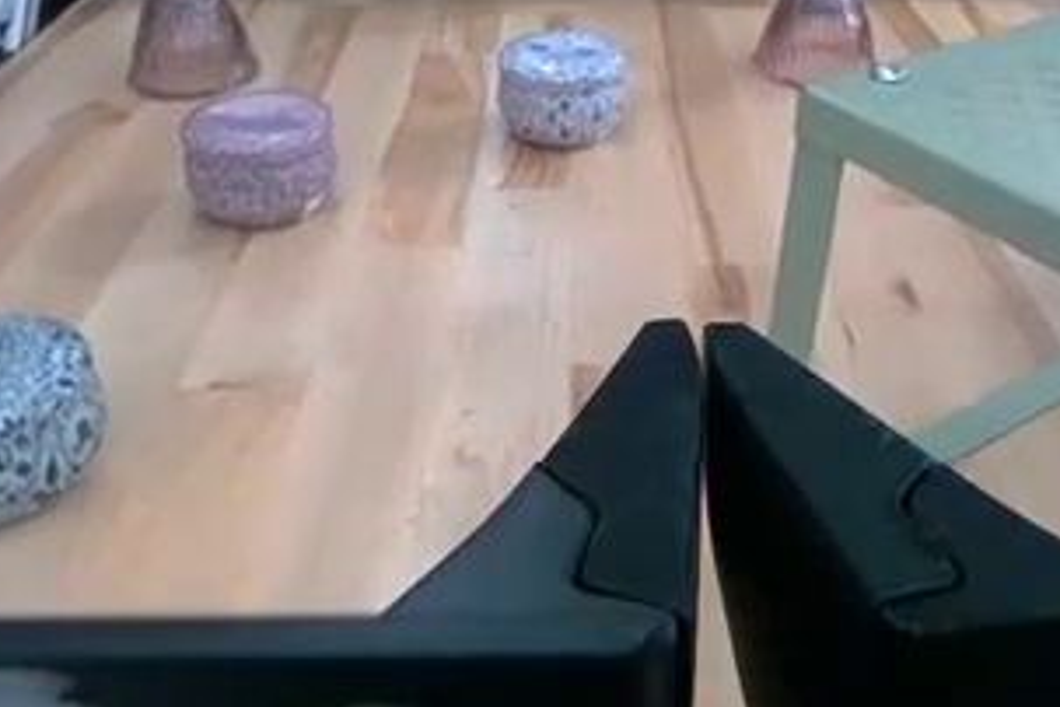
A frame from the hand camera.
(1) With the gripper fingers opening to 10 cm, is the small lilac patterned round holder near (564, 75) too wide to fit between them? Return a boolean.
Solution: false
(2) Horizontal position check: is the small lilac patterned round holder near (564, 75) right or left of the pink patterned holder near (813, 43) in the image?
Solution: left
